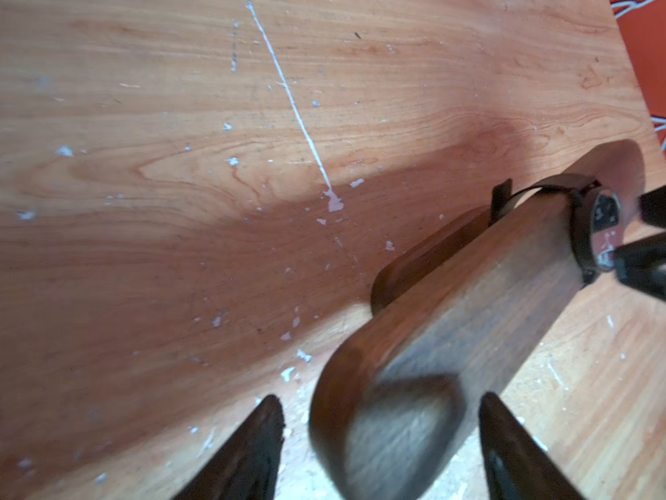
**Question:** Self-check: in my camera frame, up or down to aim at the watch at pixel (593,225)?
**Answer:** up

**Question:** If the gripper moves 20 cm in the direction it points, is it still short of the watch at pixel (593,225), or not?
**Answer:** nope

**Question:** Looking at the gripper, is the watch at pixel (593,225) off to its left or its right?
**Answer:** right

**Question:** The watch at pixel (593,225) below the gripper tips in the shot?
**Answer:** nope

